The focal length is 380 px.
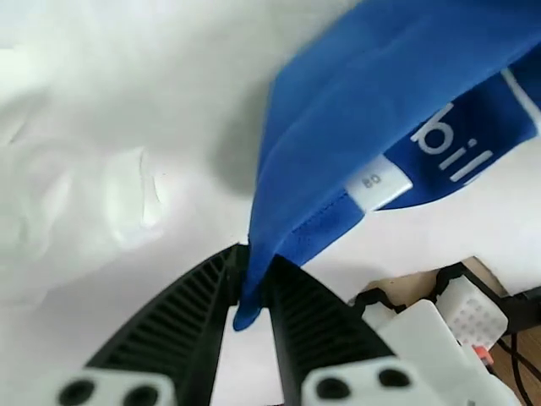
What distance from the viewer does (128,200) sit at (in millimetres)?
173

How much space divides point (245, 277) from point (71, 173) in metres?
0.091

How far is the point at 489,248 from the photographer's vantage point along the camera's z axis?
238 millimetres

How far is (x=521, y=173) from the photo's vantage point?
209 mm

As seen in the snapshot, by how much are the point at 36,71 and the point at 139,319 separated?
0.366ft

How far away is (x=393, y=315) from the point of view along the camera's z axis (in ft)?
0.801

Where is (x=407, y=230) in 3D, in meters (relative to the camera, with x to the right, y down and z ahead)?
(0.079, 0.016, 0.220)

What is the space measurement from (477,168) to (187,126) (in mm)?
136

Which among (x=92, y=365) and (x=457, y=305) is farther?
(x=457, y=305)

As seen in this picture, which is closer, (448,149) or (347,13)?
(347,13)

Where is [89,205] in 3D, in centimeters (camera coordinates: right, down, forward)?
(-7.6, 0.1, 16.2)

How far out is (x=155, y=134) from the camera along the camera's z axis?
0.549ft

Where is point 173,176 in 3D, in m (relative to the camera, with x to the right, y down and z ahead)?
(-0.045, -0.013, 0.179)

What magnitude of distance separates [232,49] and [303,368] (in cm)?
12.2

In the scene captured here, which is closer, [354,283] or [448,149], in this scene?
[448,149]

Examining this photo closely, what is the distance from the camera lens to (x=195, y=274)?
0.113 m

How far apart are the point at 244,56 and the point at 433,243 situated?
0.154 meters

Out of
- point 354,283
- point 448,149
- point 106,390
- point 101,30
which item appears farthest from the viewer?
point 354,283

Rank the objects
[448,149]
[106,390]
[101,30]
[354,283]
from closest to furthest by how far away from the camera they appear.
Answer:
[106,390]
[101,30]
[448,149]
[354,283]

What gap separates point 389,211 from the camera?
0.211 m

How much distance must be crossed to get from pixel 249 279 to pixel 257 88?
0.276 feet

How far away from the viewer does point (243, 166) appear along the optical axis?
0.596 feet

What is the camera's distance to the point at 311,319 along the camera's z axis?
9.7 cm
